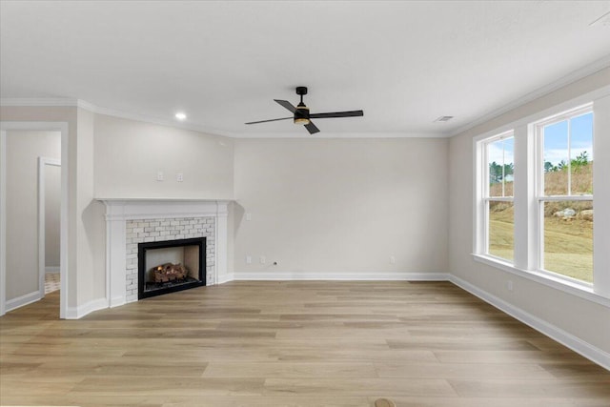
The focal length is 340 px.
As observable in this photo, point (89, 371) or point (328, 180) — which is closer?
point (89, 371)

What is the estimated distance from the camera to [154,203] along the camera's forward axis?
4.81 metres

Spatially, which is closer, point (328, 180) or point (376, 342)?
point (376, 342)

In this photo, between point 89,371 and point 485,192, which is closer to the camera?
point 89,371

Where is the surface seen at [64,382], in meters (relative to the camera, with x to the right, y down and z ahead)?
(-1.82, 1.35, 2.54)

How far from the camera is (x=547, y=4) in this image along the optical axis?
2.03 m

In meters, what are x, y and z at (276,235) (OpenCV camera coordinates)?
(-0.49, 0.56, 5.85)

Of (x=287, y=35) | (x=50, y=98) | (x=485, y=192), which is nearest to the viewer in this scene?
(x=287, y=35)

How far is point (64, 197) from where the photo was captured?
13.0 ft

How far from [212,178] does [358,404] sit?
166 inches

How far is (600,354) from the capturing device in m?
2.79

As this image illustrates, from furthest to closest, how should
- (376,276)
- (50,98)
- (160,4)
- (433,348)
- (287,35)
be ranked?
(376,276), (50,98), (433,348), (287,35), (160,4)

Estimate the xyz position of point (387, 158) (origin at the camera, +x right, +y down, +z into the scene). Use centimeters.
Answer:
(143, -78, 584)

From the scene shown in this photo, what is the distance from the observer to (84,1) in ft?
6.68

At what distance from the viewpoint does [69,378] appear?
8.50 feet

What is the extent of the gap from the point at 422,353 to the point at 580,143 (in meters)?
2.49

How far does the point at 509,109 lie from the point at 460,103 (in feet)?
2.02

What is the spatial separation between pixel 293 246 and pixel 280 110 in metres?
2.47

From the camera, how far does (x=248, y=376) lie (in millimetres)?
2627

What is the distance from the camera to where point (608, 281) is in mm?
2756

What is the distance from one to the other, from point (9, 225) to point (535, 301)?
6.29m

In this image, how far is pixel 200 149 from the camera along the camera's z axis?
5438 mm

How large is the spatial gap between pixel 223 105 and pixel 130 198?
1.73 meters
